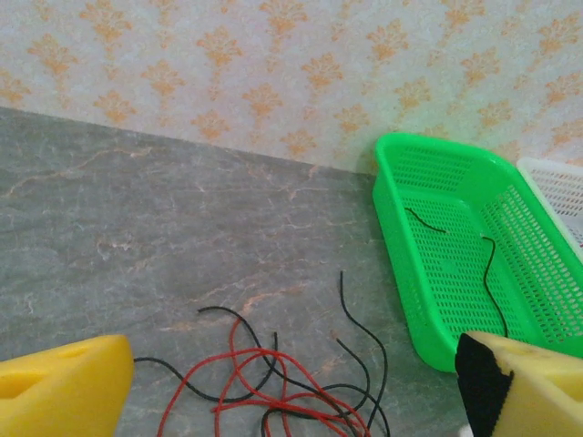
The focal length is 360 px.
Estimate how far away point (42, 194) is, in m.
0.447
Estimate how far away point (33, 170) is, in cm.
46.7
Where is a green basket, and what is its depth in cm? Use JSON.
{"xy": [462, 188], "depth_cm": 63.5}
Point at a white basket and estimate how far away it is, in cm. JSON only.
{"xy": [556, 182], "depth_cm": 63.9}
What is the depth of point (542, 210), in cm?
52.7
